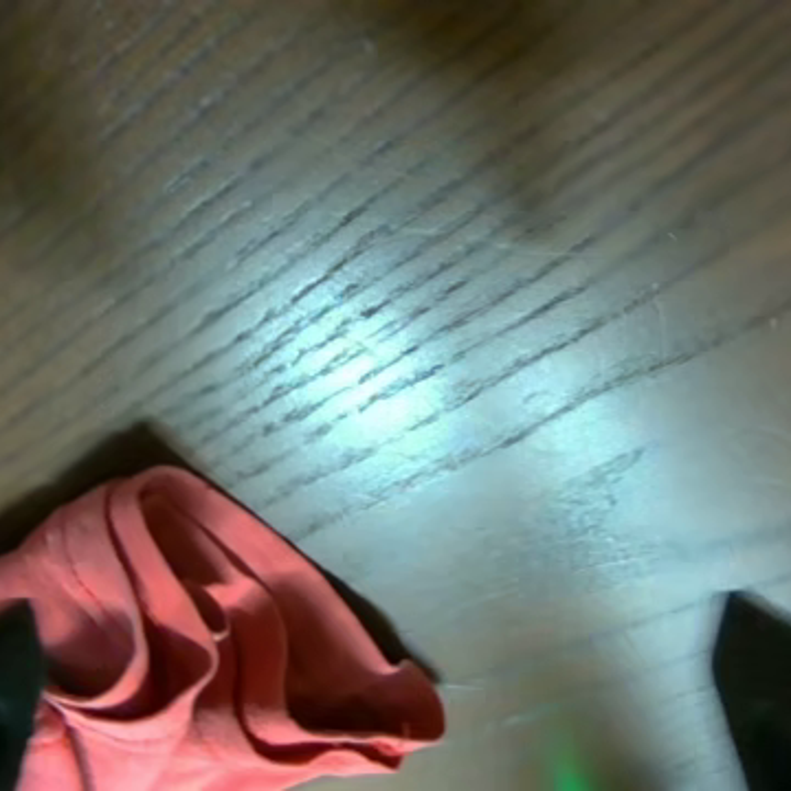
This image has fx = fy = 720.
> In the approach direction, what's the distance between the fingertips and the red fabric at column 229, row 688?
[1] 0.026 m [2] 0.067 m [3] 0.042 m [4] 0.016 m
3
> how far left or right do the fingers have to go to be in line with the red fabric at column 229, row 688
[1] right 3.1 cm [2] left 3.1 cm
2
